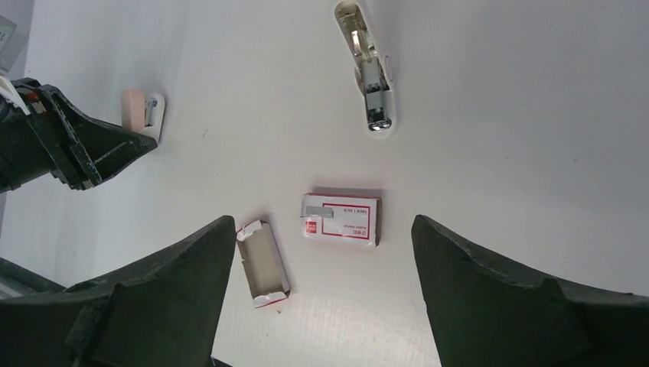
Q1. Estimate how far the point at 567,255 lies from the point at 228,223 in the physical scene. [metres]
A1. 0.214 metres.

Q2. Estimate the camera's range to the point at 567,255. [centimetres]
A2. 21.3 centimetres.

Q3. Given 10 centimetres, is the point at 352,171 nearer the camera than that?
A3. No.

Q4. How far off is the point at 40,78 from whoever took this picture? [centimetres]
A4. 54.7 centimetres.

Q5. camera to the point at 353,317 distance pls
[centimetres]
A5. 27.4 centimetres.

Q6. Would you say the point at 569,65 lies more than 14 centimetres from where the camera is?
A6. Yes.

